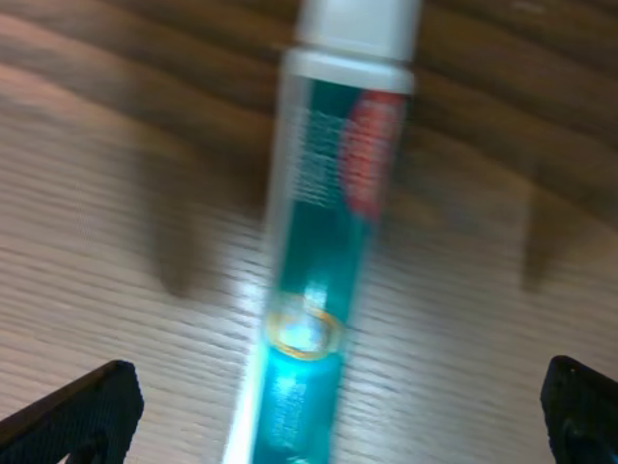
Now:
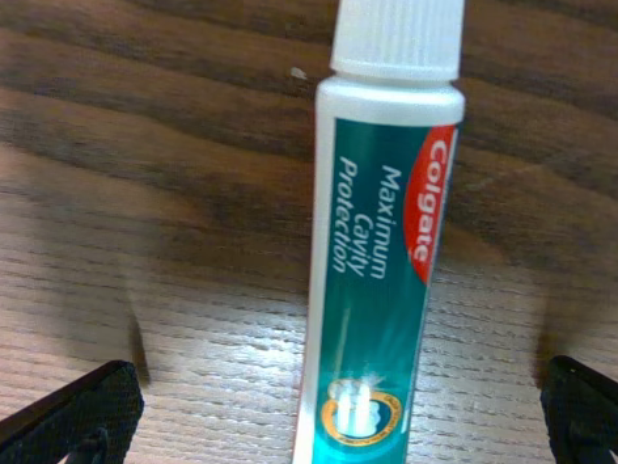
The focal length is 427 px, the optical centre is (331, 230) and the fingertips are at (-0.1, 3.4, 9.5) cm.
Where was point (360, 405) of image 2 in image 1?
[302, 319]
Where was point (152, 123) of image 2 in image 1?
[161, 75]
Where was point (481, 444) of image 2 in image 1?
[414, 390]
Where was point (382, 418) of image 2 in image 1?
[322, 336]
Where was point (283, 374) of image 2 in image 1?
[252, 305]
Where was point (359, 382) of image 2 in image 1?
[303, 298]
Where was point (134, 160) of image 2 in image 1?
[143, 103]
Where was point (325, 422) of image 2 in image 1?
[270, 331]
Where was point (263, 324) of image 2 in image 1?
[239, 258]
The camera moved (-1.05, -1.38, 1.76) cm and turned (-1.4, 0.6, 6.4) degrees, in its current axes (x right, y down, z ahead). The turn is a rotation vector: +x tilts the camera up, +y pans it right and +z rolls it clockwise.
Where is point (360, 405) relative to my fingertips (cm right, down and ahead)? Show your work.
Match in image 1: (302, 319)
Lens distortion: small
With the camera's turn undone = (302, 319) rotated by (1.4, -0.6, -6.4) degrees = (307, 311)
Parallax in y = 311 - 405 = -94 px
Pixels from centre = 311 - 230 = 81 px
Depth = (focal length * move down - pixels from centre * move ahead) / parallax = (427 * (-1.38) - 81 * 1.76) / (-94) = (-589.26 - 142.56) / (-94) = -731.82 / (-94) = 7.8 cm
Right of the camera = (x - centre x) * depth / focal length = (360 - 331) * 7.8 / 427 = 0.5 cm
Down from the camera = (y - centre y) * depth / focal length = (405 - 230) * 7.8 / 427 = 3.2 cm
Offset = (right, down, depth) - fingertips = (0.5, 3.2, 7.8) - (-0.1, 3.4, 9.5) = (0.6, -0.2, -1.7) cm
Would the fingertips close on that exact spot? yes
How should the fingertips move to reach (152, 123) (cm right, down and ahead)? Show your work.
Match in image 1: (161, 75)
Lens distortion: small
With the camera's turn undone = (161, 75) rotated by (1.4, -0.6, -6.4) degrees = (137, 83)
Parallax in y = 83 - 123 = -40 px
Pixels from centre = 83 - 230 = -147 px
Depth = (focal length * move down - pixels from centre * move ahead) / parallax = (427 * (-1.38) - (-147) * 1.76) / (-40) = (-589.26 - (-258.72)) / (-40) = -330.54 / (-40) = 8.3 cm
Right of the camera = (x - centre x) * depth / focal length = (152 - 331) * 8.3 / 427 = -3.5 cm
Down from the camera = (y - centre y) * depth / focal length = (123 - 230) * 8.3 / 427 = -2.1 cm
Offset = (right, down, depth) - fingertips = (-3.5, -2.1, 8.3) - (-0.1, 3.4, 9.5) = (-3.4, -5.5, -1.2) cm
Would the fingertips close on that exact spot? no
